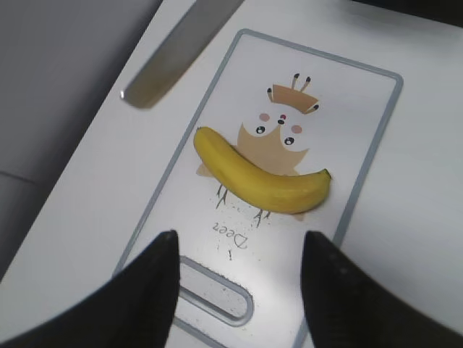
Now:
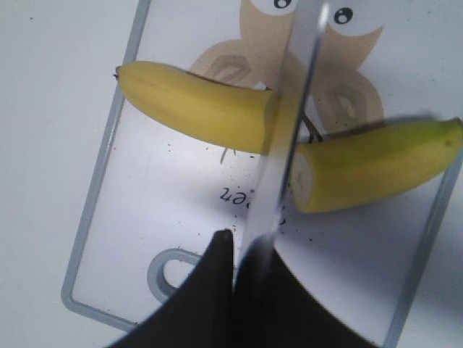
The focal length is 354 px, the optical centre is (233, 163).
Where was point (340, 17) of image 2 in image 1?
[287, 141]
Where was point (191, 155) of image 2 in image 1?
[201, 202]
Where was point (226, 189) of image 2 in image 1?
[217, 223]
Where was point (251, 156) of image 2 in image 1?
[233, 206]
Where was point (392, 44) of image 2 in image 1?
[312, 158]
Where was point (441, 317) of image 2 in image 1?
hidden
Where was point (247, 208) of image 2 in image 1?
[226, 236]
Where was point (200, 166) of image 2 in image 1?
[204, 208]
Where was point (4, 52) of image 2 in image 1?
[117, 138]
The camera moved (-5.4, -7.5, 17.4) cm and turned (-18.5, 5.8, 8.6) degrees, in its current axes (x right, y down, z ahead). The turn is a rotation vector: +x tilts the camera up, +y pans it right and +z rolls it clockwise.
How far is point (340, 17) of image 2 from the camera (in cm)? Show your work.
In image 1: (287, 141)
Lens distortion: small
Corrected for the turn = (287, 141) rotated by (18.5, -5.8, -8.6) degrees = (240, 15)
Disparity in x = 240 - 340 = -100 px
Pixels from centre = 240 - 233 = 7 px
Depth = (focal length * move right - pixels from centre * move ahead) / disparity = (354 * (-5.4) - 7 * 17.4) / (-100) = (-1911.6 - 121.8) / (-100) = -2033.4 / (-100) = 20.3 cm
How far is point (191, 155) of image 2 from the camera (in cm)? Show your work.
In image 1: (201, 202)
Lens distortion: small
Corrected for the turn = (201, 202) rotated by (18.5, -5.8, -8.6) degrees = (161, 94)
Disparity in y = 94 - 155 = -61 px
Pixels from centre = 94 - 163 = -69 px
Depth = (focal length * move down - pixels from centre * move ahead) / disparity = (354 * (-7.5) - (-69) * 17.4) / (-61) = (-2655 - (-1200.6)) / (-61) = -1454.4 / (-61) = 23.8 cm
